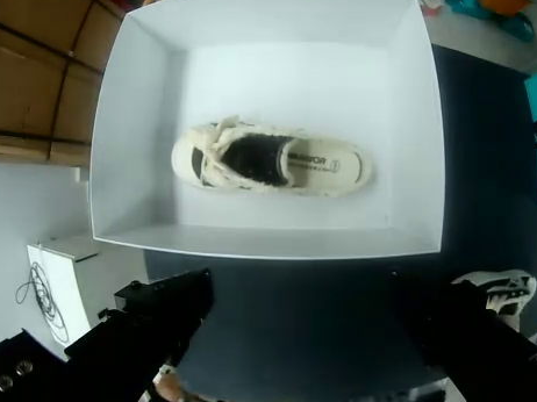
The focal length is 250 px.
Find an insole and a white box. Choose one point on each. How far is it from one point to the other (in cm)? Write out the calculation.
Insole: pixel (321, 166), depth ≈ 31.7 cm
White box: pixel (321, 57), depth ≈ 34.4 cm
Gap across the image ≈ 17.5 cm
Depth gap = 34.4 - 31.7 = 2.7 cm
Total distance = √(gap across the image² + depth gap²) = √(17.5² + 2.7²) = 17.7 cm
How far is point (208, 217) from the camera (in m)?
0.346
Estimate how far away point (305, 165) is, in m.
0.319
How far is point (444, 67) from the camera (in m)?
0.344
